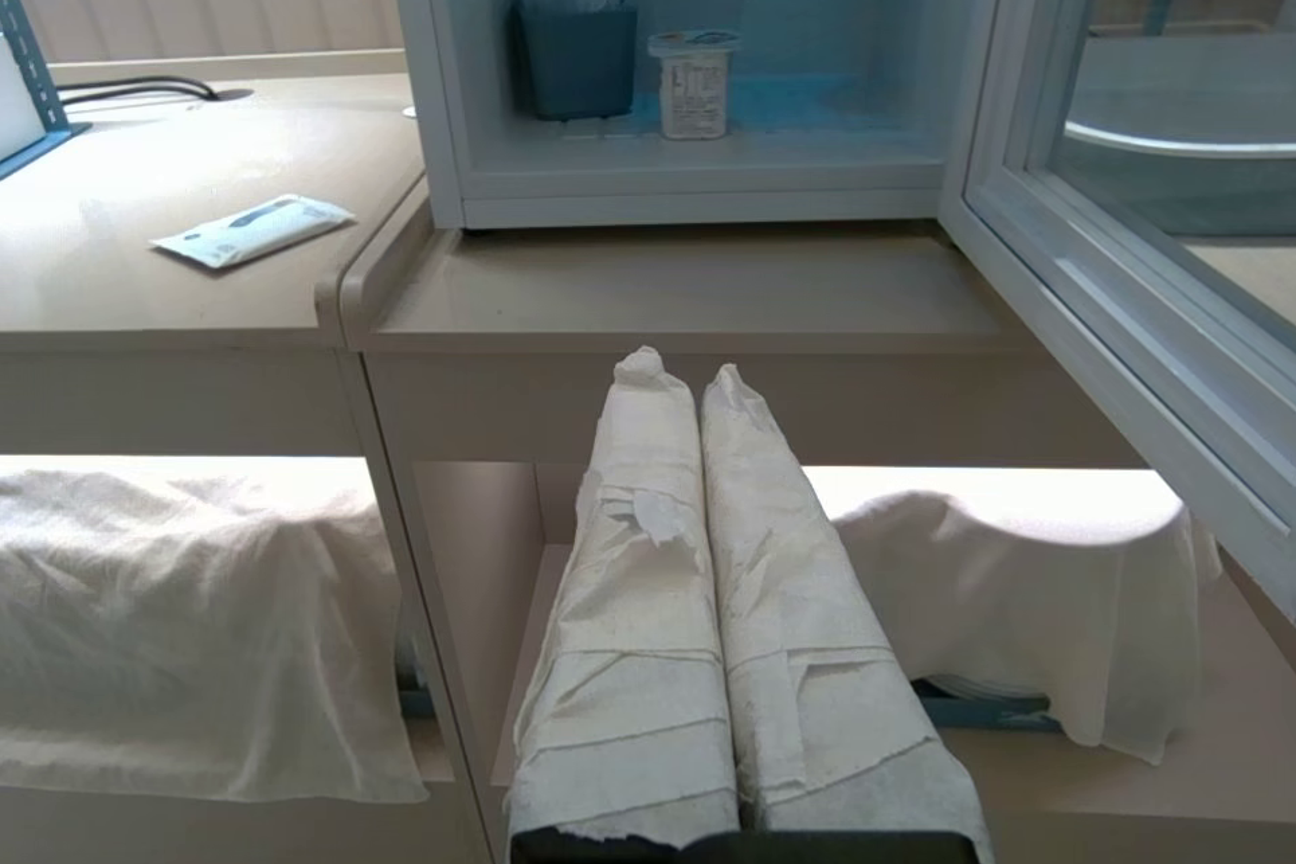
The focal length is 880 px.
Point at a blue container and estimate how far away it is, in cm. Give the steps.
Location: (576, 46)
Opposite edges: (524, 67), (633, 62)
Apparent size = √((633 − 524)² + (67 − 62)²) = 109 px
Real size ≈ 8.2 cm
Depth = focal length × real size / apparent size = 880 × 8.2 / 109 = 66.2 cm
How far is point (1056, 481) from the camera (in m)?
0.754
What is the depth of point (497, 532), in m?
0.866
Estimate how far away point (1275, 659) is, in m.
0.917
